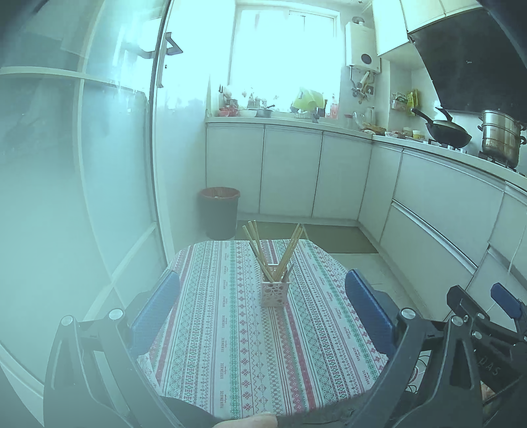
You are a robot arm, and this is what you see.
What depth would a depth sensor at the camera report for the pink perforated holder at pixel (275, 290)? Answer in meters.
0.491 m
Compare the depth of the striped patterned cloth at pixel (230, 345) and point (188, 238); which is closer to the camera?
the striped patterned cloth at pixel (230, 345)
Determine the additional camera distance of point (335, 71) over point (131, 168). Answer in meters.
1.156 m
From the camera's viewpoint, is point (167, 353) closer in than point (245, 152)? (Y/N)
Y
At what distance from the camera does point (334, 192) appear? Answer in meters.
1.455 m
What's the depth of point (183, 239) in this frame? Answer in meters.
1.029 m
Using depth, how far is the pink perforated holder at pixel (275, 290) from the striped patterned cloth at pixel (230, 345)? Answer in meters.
0.181 m
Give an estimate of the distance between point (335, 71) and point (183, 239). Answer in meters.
1.999 m
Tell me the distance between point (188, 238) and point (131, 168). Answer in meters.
0.764 m
